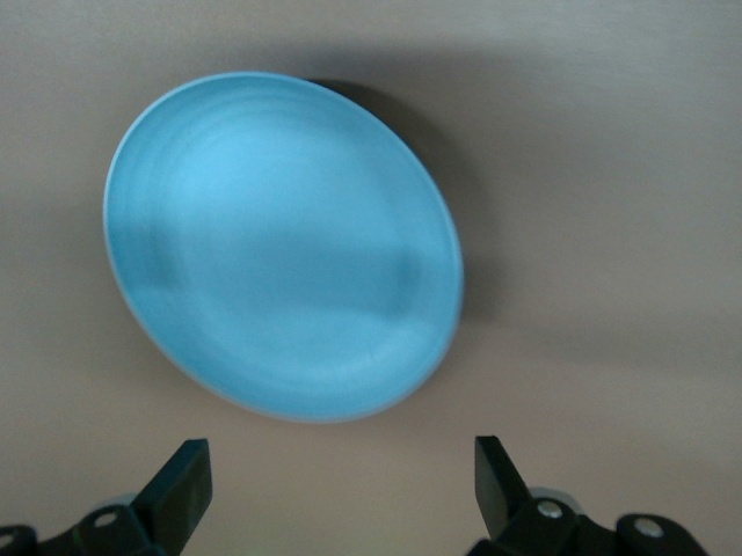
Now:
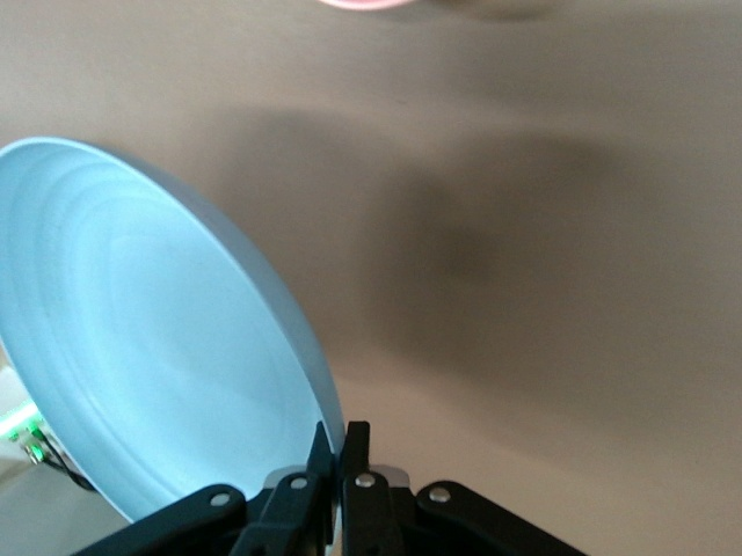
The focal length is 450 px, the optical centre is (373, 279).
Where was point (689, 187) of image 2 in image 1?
[141, 78]
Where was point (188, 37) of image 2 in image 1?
out of view
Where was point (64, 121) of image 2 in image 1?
out of view
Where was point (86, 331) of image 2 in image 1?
out of view
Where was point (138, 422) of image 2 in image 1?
out of view
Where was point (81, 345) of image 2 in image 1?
out of view
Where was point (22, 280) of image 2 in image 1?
out of view
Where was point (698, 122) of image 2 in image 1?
[123, 16]
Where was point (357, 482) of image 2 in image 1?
on the gripper
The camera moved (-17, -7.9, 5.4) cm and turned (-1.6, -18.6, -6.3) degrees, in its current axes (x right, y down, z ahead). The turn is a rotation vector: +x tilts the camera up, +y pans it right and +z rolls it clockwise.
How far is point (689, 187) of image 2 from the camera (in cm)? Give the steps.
Same point in image 1: (141, 78)
Lens distortion: small
With the camera's turn undone = (141, 78) rotated by (1.6, 18.6, 6.3) degrees = (324, 68)
Disparity in x = 324 - 689 = -365 px
Pixels from centre = 324 - 373 = -49 px
Depth = (focal length * move right - pixels from centre * move ahead) / disparity = (450 * (-17) - (-49) * 5.4) / (-365) = (-7650 - (-264.6)) / (-365) = -7385.4 / (-365) = 20.2 cm
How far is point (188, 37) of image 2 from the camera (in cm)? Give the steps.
Same point in image 1: out of view, so can't triangulate
Depth by eye: about 31.3 cm
